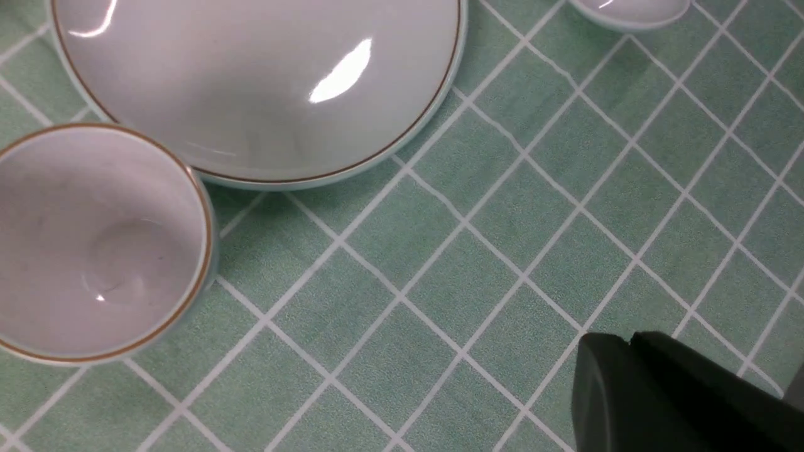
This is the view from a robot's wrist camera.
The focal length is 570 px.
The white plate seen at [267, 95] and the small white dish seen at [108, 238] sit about 9.0 cm from each other.
